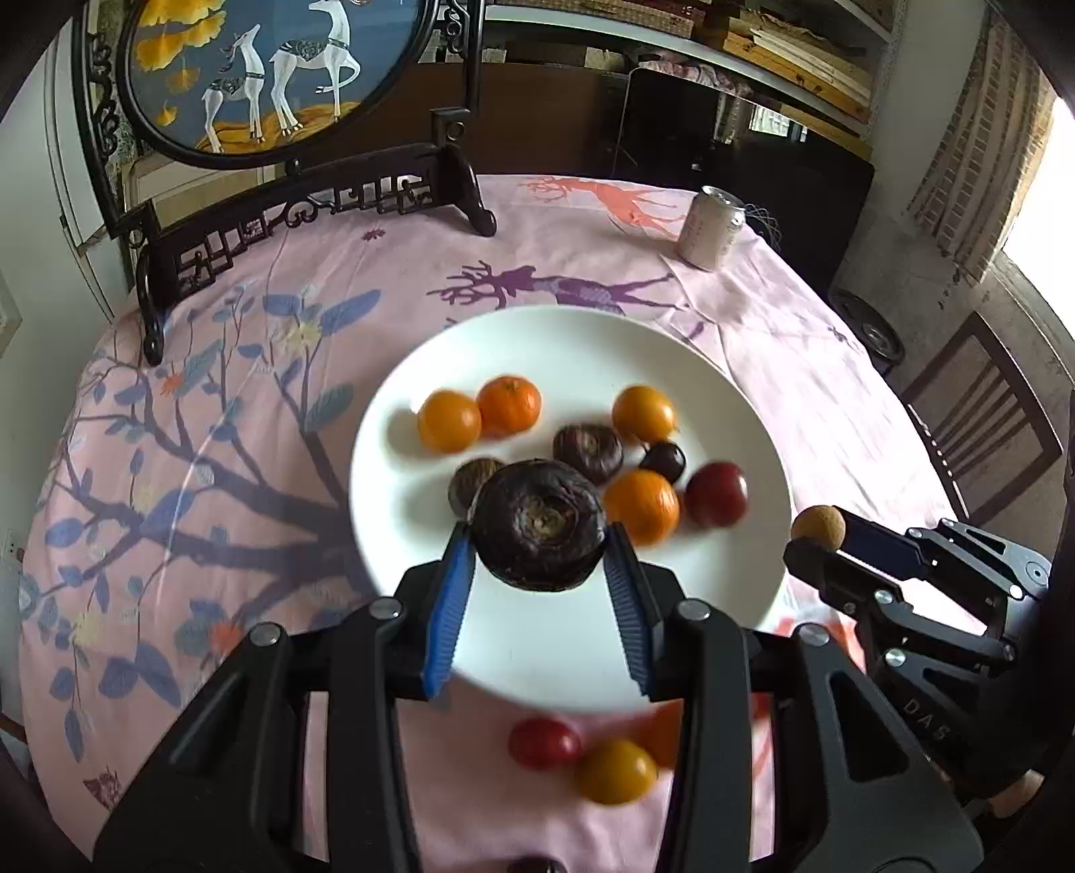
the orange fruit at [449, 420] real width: 3.5cm
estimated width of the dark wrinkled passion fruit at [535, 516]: 3.8cm
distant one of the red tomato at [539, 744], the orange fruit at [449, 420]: The orange fruit
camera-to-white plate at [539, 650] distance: 17.8cm
